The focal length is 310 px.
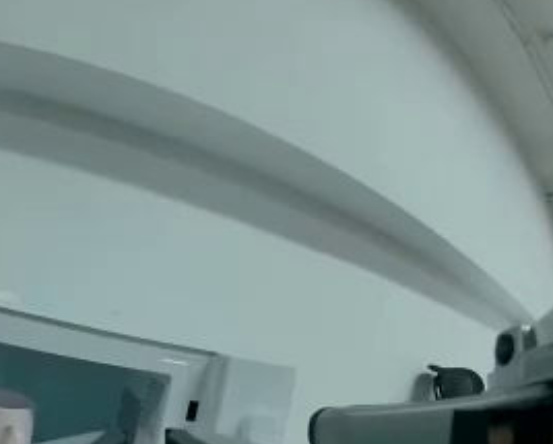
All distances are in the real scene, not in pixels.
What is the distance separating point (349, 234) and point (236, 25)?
0.689 metres

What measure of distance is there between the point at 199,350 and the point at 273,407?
0.107m

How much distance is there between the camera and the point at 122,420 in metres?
0.356

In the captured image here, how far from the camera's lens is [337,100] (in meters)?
0.898

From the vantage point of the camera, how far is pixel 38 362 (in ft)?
1.222

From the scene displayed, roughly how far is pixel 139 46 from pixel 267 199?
1.620ft

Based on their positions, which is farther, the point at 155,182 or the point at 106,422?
the point at 155,182

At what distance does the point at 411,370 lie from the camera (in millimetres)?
1175

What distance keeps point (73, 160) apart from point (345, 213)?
2.687ft

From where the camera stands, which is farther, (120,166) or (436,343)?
(436,343)

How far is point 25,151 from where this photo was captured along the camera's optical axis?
515 millimetres

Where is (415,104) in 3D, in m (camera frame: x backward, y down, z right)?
(-1.215, -0.436, 0.532)

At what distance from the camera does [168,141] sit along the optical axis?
0.735 m

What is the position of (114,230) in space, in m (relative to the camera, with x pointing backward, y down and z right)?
(-0.597, 0.009, -0.335)

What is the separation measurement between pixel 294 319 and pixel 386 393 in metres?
0.532

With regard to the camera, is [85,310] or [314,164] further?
[314,164]

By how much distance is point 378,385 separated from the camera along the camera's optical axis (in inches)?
40.63

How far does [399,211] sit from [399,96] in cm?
43.0

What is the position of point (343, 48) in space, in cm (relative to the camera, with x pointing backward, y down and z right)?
(-100.6, -54.2, 23.6)

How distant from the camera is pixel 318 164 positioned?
81.8 centimetres

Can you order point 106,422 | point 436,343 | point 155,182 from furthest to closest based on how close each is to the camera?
1. point 436,343
2. point 155,182
3. point 106,422

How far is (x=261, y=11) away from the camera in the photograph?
0.820m

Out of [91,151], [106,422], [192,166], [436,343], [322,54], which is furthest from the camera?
[436,343]
